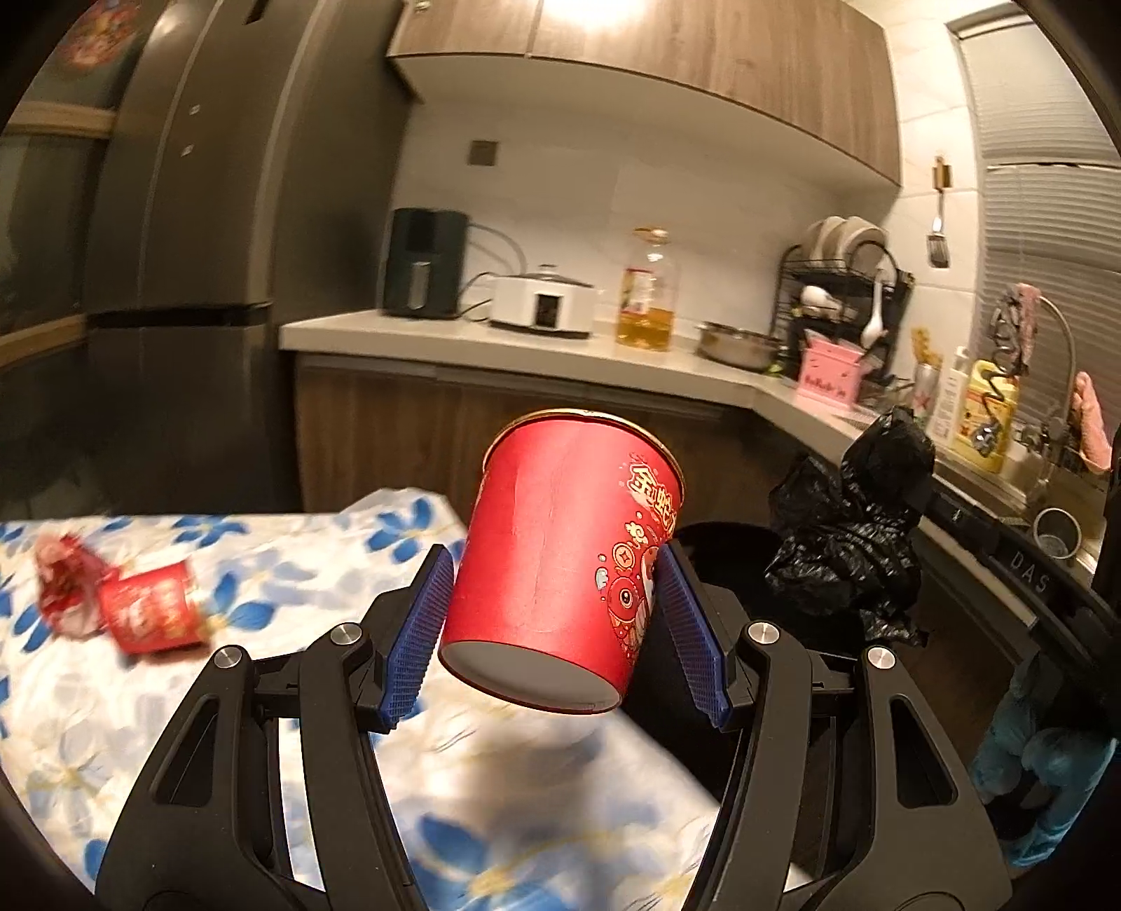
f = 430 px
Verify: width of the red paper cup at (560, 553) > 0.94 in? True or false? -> true
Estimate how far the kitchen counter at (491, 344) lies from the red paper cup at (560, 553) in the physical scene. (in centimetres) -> 69.8 cm
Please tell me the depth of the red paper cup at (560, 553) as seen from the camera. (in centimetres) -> 10.4 cm
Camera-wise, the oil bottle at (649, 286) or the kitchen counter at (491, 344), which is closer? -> the kitchen counter
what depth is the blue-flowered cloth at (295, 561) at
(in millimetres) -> 341 mm
